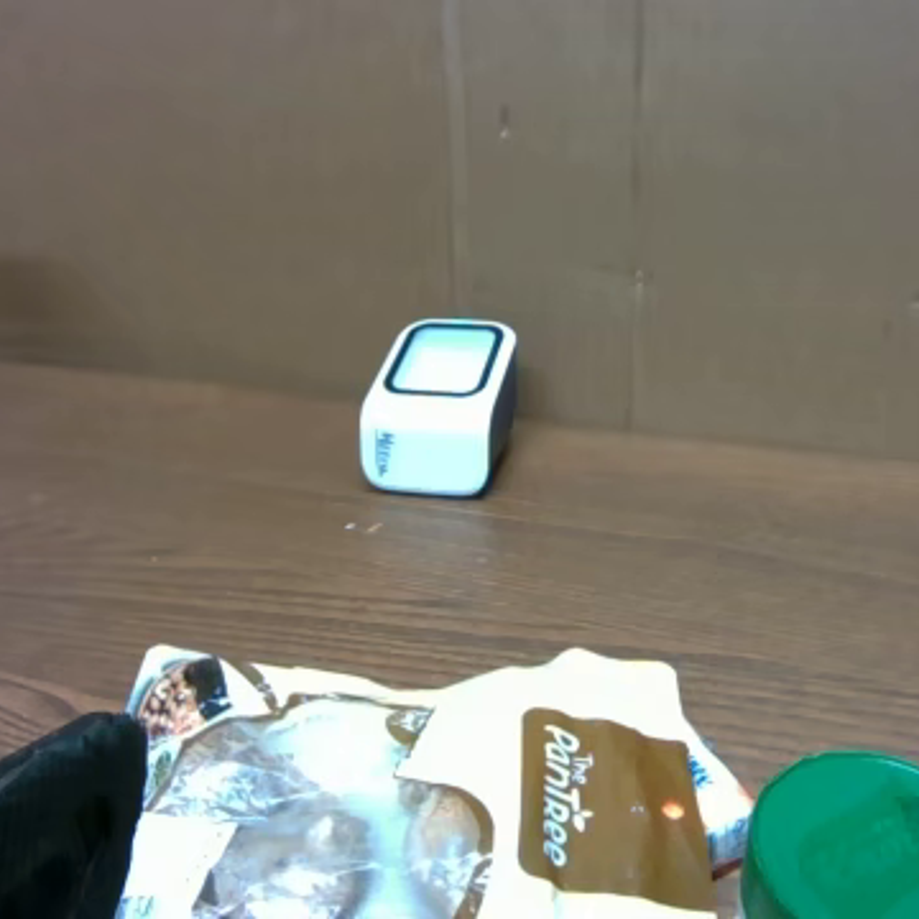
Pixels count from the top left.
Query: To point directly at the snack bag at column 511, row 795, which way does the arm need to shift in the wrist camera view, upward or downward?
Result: Down.
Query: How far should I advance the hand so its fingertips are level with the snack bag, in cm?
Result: Roughly 13.2 centimetres.
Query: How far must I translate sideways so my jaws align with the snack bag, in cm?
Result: Left: 1.2 centimetres.
